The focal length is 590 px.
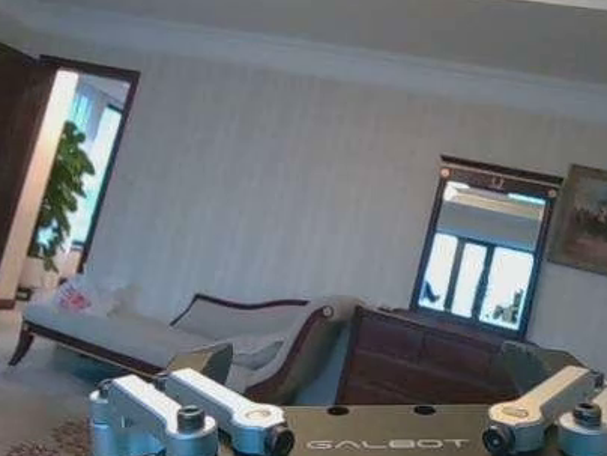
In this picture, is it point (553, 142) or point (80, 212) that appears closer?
point (553, 142)

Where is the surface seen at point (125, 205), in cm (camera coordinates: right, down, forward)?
(-127.4, -16.3, 431.0)

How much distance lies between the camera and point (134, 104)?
173.36 inches

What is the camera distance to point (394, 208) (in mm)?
3733

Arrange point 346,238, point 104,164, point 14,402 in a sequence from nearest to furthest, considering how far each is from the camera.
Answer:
point 14,402, point 346,238, point 104,164

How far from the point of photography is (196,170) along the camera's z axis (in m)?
4.185

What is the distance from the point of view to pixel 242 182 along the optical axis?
13.345 ft

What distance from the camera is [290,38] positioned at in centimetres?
403.6

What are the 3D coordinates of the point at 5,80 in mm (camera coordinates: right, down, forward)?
(-2180, -1080, 4411)

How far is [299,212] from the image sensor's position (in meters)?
3.916

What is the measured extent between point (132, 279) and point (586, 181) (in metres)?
3.044

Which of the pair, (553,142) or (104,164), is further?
(104,164)

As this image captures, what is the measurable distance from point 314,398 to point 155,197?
1790 millimetres

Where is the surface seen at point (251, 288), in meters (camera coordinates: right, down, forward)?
(-0.341, 0.396, 3.947)

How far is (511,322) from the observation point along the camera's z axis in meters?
3.410

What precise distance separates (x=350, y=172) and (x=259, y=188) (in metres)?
0.639

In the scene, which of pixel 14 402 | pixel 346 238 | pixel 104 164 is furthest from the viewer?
pixel 104 164

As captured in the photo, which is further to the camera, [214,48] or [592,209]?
[214,48]

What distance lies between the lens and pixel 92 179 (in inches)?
190.99

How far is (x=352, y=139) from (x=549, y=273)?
4.872 ft

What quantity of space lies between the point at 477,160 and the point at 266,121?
1439mm

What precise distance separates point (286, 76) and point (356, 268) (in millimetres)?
1417

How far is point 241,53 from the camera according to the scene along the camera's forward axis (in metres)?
4.195
